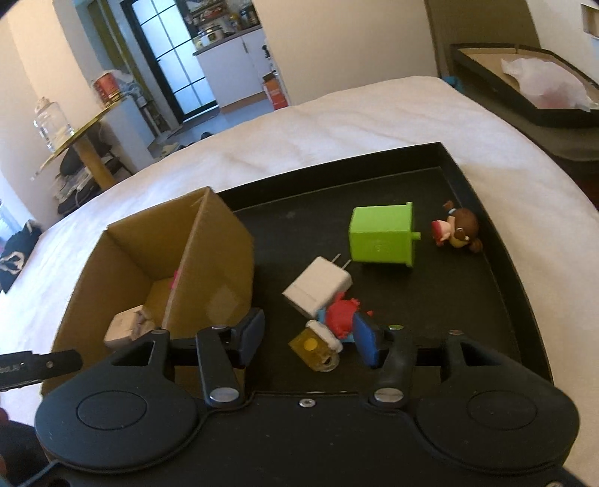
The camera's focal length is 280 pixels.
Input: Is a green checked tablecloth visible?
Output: no
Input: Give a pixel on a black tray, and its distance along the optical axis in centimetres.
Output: [524, 300], 15 cm
